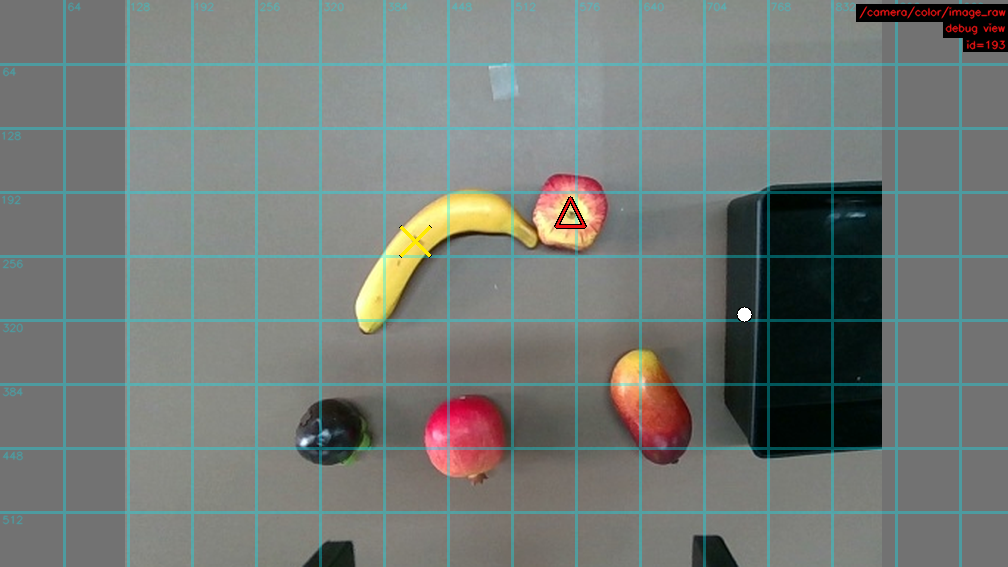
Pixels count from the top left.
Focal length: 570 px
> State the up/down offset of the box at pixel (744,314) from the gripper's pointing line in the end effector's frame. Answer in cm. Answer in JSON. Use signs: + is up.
{"up_cm": 5.0}
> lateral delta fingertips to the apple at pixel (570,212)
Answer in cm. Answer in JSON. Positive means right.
{"right_cm": 1.5}
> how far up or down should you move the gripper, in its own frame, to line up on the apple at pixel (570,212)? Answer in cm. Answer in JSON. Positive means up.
{"up_cm": 13.8}
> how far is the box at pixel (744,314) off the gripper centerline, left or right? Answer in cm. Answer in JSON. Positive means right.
{"right_cm": 17.2}
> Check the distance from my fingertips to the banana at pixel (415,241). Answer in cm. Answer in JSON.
{"value_cm": 39.4}
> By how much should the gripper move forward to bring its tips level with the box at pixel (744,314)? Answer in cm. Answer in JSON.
{"value_cm": 35.5}
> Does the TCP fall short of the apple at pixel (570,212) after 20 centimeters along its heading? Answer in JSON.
{"value": true}
